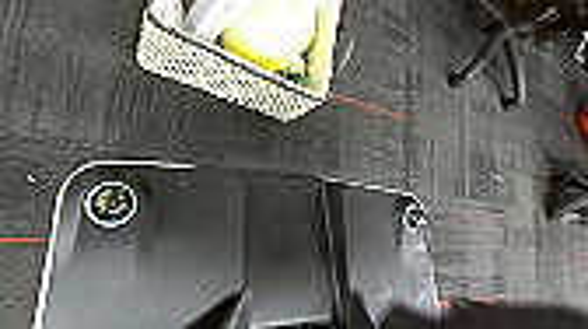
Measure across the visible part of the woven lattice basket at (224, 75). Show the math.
True span ≈ 36.7 cm
Edges: (141, 37), (303, 112)
Span in the image = √((303 - 141)² + (112 - 37)²) = 179 px
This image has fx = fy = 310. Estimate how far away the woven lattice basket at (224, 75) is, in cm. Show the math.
Depth = focal length × true span / span in the image = 310 × 36.7 / 179 = 63.6 cm
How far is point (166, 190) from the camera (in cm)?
41.3
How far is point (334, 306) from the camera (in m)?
0.536
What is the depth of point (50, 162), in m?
0.569
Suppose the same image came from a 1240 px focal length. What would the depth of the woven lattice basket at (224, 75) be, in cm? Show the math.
Depth = focal length × true span / span in the image = 1240 × 36.7 / 179 = 254.2 cm
